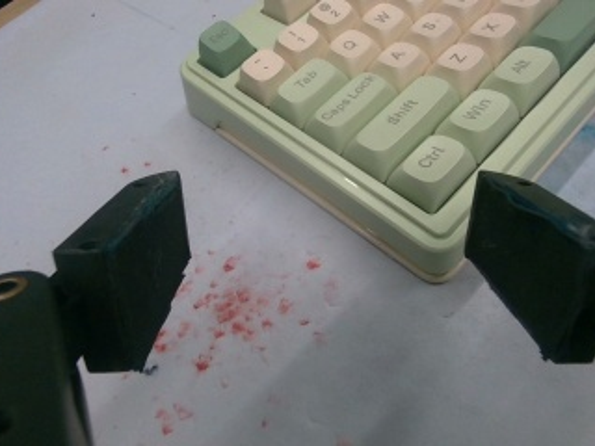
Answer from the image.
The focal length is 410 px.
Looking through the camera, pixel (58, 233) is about 0.18 m away.
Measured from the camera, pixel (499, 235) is 0.09 m away.
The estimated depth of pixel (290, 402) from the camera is 0.12 m.
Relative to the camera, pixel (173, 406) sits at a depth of 0.13 m.
